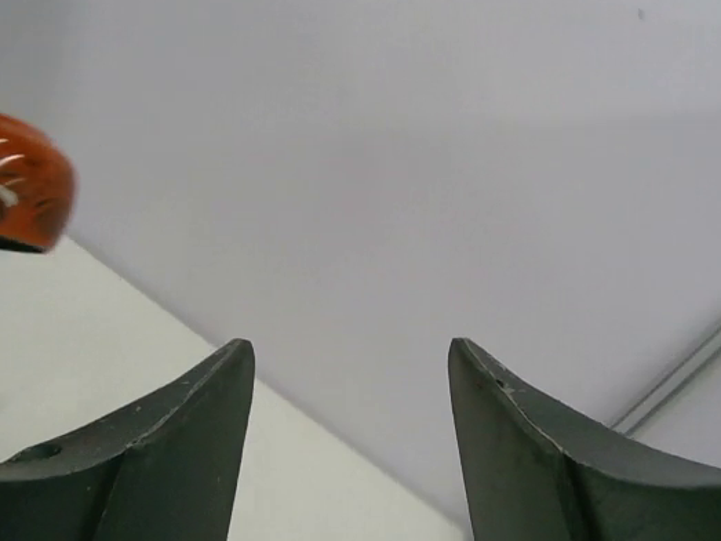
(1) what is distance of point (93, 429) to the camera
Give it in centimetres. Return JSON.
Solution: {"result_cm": 8.3}
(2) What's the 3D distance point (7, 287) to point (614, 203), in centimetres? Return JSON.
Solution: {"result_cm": 75.4}
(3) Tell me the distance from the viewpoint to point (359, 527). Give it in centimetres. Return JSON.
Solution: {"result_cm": 71.0}
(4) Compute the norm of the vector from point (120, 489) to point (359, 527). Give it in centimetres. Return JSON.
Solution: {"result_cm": 71.7}
